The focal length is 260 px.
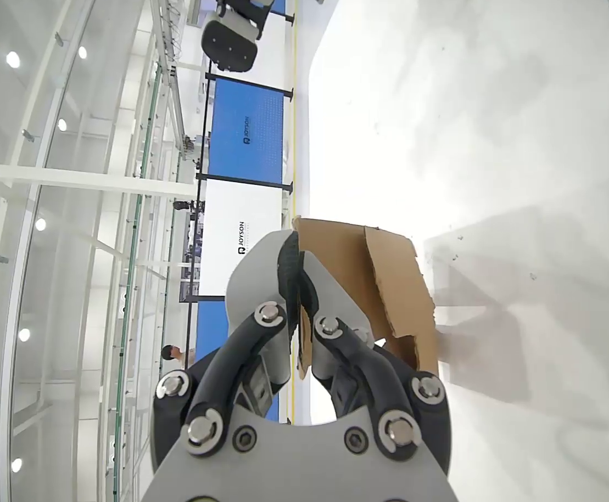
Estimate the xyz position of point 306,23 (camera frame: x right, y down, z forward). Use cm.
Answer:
(2.8, -281.8, 318.7)

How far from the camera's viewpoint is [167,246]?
5.025 metres

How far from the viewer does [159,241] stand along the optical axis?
16.417ft

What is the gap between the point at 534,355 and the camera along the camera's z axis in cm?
19.2

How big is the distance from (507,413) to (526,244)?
0.458ft

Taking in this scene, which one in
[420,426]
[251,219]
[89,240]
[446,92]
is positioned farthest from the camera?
[89,240]

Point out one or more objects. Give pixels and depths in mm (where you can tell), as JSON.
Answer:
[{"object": "white tabletop", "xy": [505, 123], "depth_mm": 227}, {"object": "flat brown carton", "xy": [391, 283]}]

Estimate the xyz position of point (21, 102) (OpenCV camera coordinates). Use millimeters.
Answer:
(-3547, -1874, 2938)

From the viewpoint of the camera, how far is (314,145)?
68.9 centimetres

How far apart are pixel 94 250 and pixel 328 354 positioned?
17.582ft

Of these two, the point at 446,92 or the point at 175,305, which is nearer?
the point at 446,92

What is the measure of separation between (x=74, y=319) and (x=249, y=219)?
3.306 m

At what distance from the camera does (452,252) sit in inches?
10.78

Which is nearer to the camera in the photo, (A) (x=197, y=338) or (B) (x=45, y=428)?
(A) (x=197, y=338)

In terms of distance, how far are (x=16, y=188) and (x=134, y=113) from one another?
2884 mm

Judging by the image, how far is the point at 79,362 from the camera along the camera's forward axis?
3797 millimetres

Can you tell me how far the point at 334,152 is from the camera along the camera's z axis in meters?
0.575

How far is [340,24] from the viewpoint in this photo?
0.568 metres
